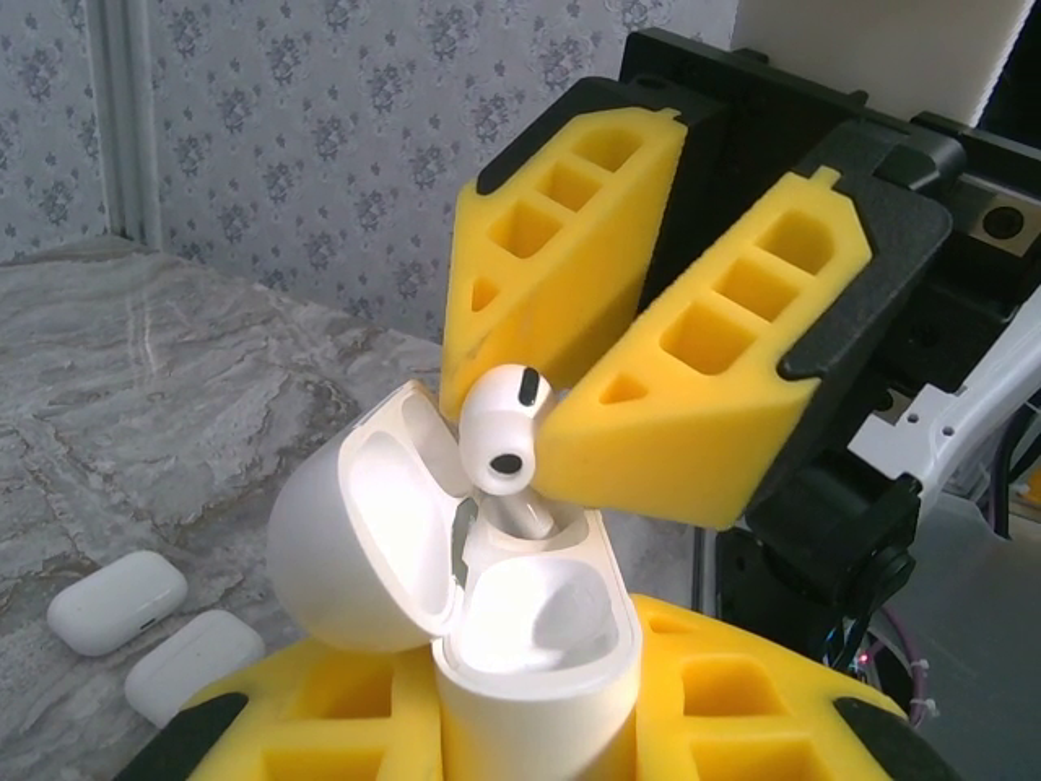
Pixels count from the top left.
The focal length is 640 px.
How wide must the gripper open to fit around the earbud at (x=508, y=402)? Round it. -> 0.01 meters
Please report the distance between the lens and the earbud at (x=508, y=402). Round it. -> 0.09 meters
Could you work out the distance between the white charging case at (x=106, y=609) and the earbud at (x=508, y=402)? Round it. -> 0.33 meters
